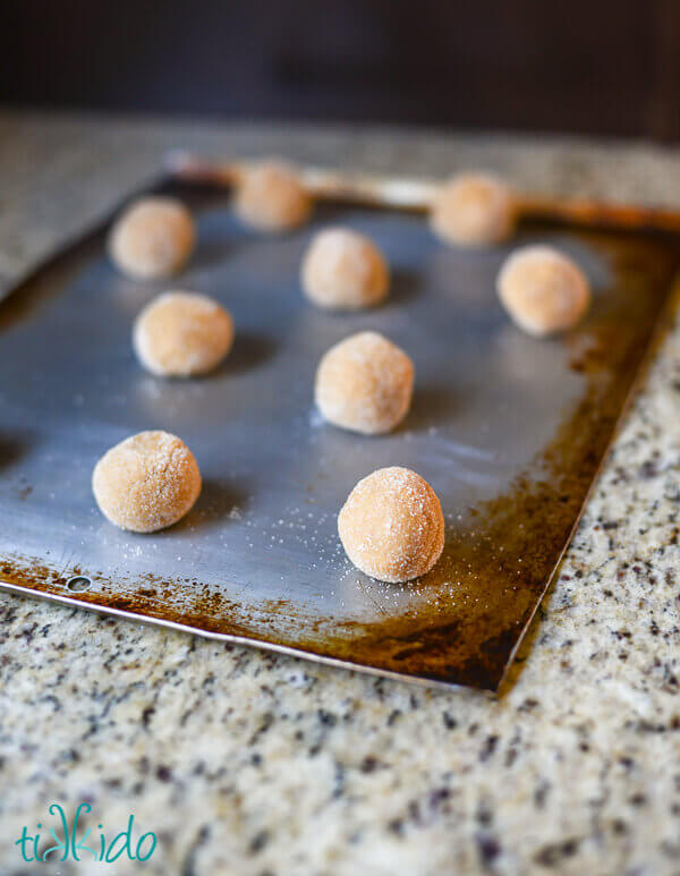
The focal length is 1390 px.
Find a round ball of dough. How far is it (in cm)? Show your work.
Position in the image: (392, 525)
Edge pixels: (385, 468), (399, 581)
Span in the image = √((399 - 385)² + (581 - 468)²) = 114 px
True span ≈ 3.5 cm
Distance = focal length × true span / span in the image = 1390 × 3.5 / 114 = 42.7 cm
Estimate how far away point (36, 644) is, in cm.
41.0
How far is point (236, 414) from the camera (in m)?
0.512
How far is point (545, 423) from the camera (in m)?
0.503
